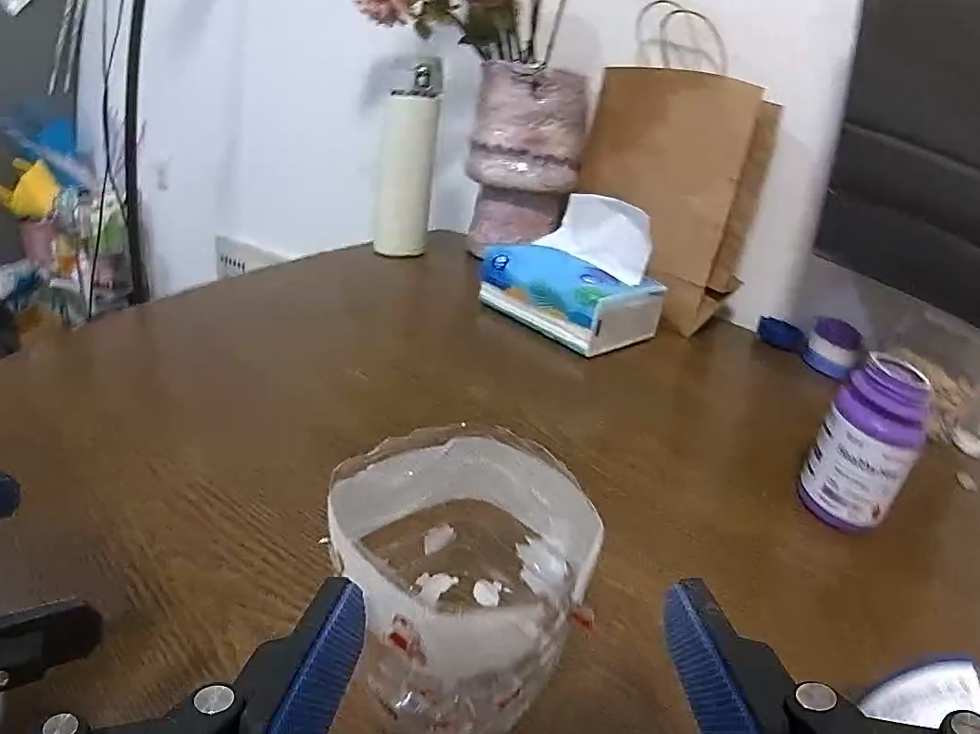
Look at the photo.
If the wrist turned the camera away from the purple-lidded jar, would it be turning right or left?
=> Left.
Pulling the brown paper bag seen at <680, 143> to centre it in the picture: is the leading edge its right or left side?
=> Left.
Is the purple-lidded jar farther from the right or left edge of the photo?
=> Left.
